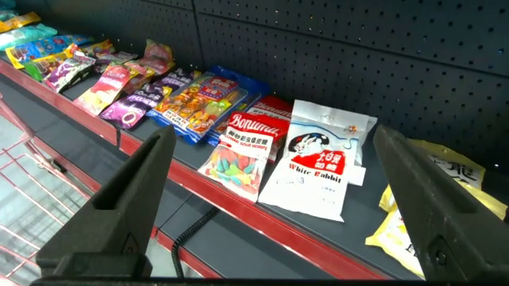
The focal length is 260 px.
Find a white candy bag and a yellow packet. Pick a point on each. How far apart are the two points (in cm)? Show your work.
White candy bag: pixel (305, 189), depth: about 43.1 cm
Yellow packet: pixel (13, 22), depth: about 110.6 cm
Difference across the image: about 125.3 cm
Depth difference = 110.6 - 43.1 = 67.5 cm
Straight-line distance = sqrt(difference across the image^2 + depth difference^2) = sqrt(125.3^2 + 67.5^2) = 142.3 cm
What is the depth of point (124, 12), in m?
0.796
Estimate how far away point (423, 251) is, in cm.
8.9
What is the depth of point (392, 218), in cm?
39.5
